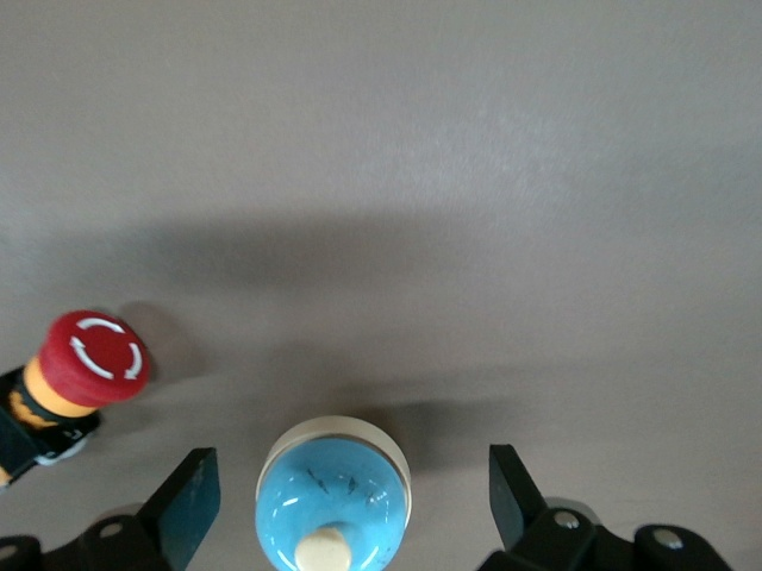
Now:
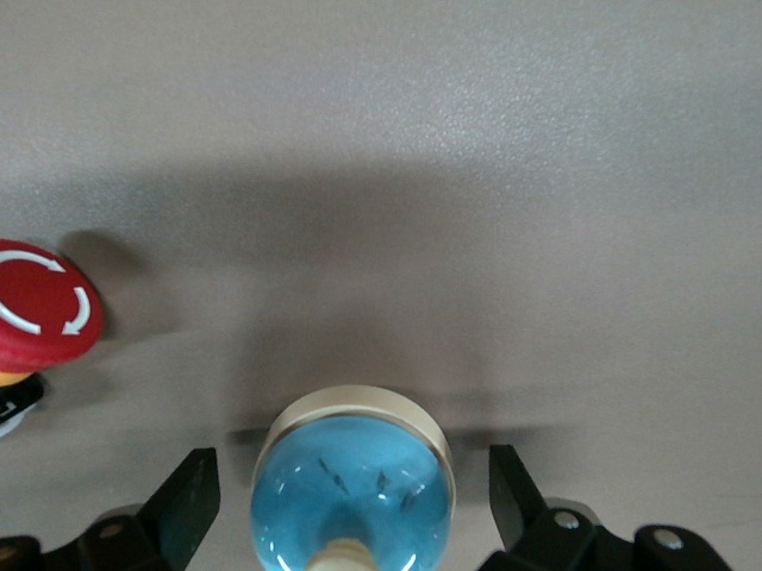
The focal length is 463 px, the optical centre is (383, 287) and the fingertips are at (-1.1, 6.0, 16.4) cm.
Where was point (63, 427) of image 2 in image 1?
[112, 450]
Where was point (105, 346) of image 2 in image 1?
[148, 387]
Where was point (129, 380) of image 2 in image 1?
[165, 412]
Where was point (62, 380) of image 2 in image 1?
[113, 413]
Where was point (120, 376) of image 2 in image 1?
[158, 410]
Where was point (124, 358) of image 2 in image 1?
[161, 396]
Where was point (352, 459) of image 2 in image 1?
[331, 470]
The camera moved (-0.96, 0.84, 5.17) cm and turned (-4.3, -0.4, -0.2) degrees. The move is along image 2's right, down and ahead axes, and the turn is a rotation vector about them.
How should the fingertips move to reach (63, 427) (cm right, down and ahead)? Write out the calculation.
Match in image 1: (112, 450)
Lens distortion: small
Without the rotation = (112, 450) rotated by (4.3, 0.4, 0.2) degrees = (122, 410)
Shift in x = 122 − 63 = 59 px
Pixels from centre = 122 − 383 = -261 px
Depth = (focal length × move right − pixels from centre × move ahead) / shift = (463 × (-0.96) − (-261) × 5.17) / 59 = (-444.48 − (-1349.37)) / 59 = 904.89 / 59 = 15.3 cm
Right of the camera ≈ -10.7 cm
Down from the camera ≈ 4.7 cm
From the fingertips = (right, down, depth) − fingertips = (-10.7, 4.7, 15.3) − (-1.1, 6.0, 16.4) = (-9.6, -1.3, -1.1) cm
Is that point where the fingertips would close? no
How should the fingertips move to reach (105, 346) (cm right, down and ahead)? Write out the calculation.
Match in image 1: (148, 387)
Lens distortion: small
Without the rotation = (148, 387) rotated by (4.3, 0.4, 0.2) degrees = (155, 350)
Shift in x = 155 − 105 = 50 px
Pixels from centre = 155 − 383 = -228 px
Depth = (focal length × move right − pixels from centre × move ahead) / shift = (463 × (-0.96) − (-228) × 5.17) / 50 = (-444.48 − (-1178.76)) / 50 = 734.28 / 50 = 14.7 cm
Right of the camera ≈ -9.0 cm
Down from the camera ≈ 1.9 cm
From the fingertips = (right, down, depth) − fingertips = (-9.0, 1.9, 14.7) − (-1.1, 6.0, 16.4) = (-7.9, -4.1, -1.7) cm
Is that point where the fingertips would close? no
